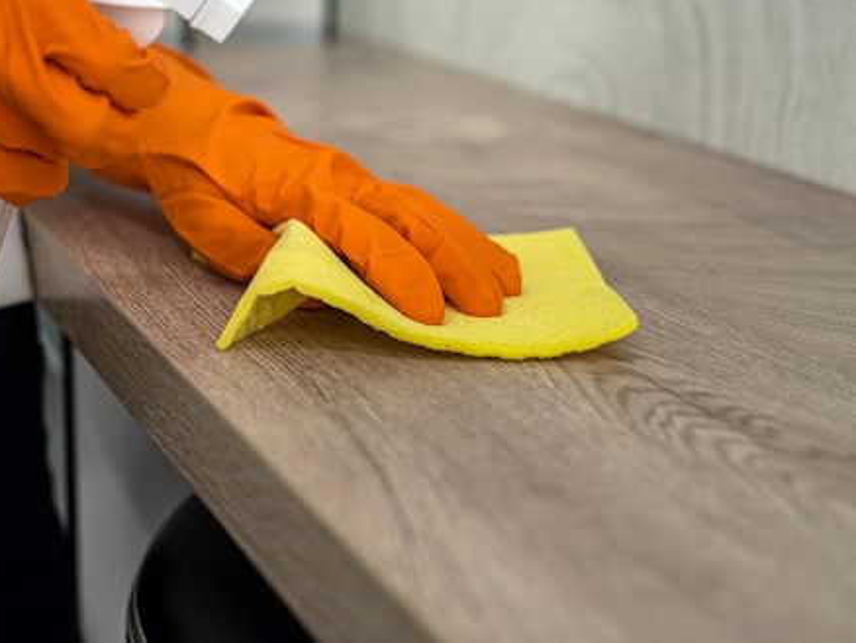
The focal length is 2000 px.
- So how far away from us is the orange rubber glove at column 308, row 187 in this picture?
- 81.5 centimetres
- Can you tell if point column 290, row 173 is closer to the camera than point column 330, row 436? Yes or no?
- no
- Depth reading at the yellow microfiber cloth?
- 76.1 centimetres
